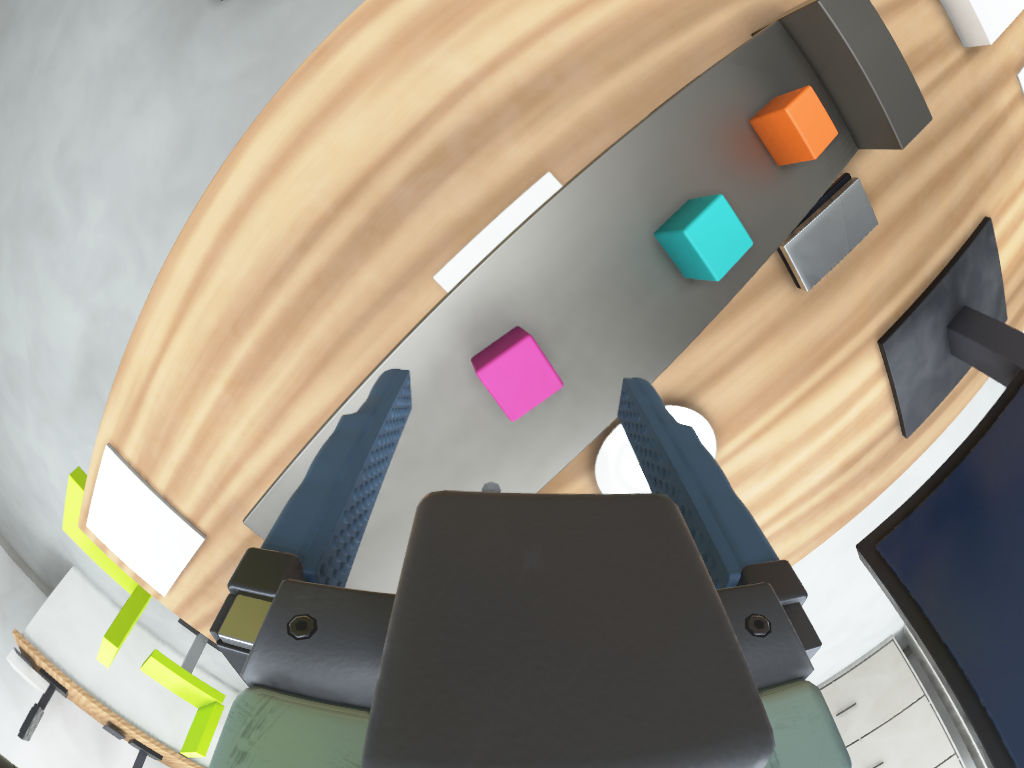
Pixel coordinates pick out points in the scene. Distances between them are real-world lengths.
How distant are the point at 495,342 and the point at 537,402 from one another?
0.043 metres

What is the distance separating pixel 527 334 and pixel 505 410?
0.040m

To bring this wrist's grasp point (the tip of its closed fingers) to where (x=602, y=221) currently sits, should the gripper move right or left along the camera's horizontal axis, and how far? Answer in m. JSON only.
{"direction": "right", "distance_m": 0.051}

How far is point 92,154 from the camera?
0.851m

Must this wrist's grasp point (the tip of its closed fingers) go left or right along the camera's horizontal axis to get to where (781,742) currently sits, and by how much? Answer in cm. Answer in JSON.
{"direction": "right", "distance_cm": 3.2}

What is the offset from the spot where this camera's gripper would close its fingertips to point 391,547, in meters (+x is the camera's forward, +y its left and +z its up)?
(0.105, 0.082, -0.106)

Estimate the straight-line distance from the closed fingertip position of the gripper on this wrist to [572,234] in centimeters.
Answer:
11.9

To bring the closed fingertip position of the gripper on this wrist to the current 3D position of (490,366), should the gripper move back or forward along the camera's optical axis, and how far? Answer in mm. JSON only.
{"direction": "forward", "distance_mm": 49}

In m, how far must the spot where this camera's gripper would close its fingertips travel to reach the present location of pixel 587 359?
0.105

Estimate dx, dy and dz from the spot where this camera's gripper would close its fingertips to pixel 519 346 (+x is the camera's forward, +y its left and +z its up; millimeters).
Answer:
(49, -2, 22)

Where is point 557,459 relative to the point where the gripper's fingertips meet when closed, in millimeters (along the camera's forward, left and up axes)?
(108, -27, -45)

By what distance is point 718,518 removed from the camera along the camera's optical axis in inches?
3.57

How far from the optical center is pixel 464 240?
347 mm

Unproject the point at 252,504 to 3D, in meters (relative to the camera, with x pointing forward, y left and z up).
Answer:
(0.466, 0.320, -0.149)

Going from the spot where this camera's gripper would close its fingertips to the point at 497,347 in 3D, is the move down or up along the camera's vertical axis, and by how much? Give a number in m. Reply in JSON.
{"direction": "up", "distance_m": 0.023}

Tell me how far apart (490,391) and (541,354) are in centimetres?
3.2

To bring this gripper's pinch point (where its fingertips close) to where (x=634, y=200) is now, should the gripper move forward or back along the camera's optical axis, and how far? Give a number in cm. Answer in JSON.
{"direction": "forward", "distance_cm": 7.2}

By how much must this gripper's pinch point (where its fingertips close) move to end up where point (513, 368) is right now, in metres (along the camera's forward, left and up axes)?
(0.052, 0.001, 0.011)

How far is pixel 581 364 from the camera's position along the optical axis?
26.3cm

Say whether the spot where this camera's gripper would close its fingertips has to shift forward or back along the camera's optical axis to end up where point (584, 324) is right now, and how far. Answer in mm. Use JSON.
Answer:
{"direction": "forward", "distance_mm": 88}
